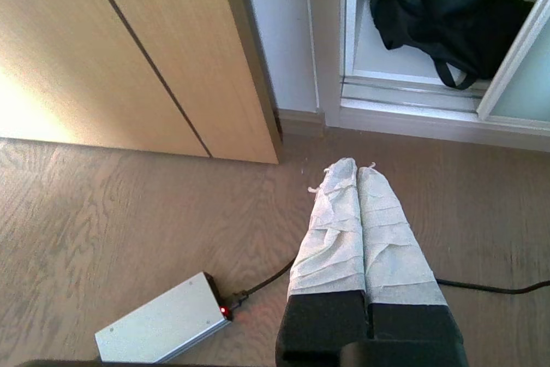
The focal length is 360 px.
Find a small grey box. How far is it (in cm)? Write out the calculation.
Position in the image: (179, 318)
Endpoints: (145, 304), (175, 355)
Apparent size = √((175 − 145)² + (355 − 304)²) = 59 px
Real size ≈ 10.8 cm
Depth = focal length × real size / apparent size = 360 × 10.8 / 59 = 65.9 cm
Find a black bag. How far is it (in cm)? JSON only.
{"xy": [458, 22], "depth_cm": 77.8}
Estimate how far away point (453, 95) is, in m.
0.794
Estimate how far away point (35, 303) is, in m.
0.711
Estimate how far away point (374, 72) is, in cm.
83.1
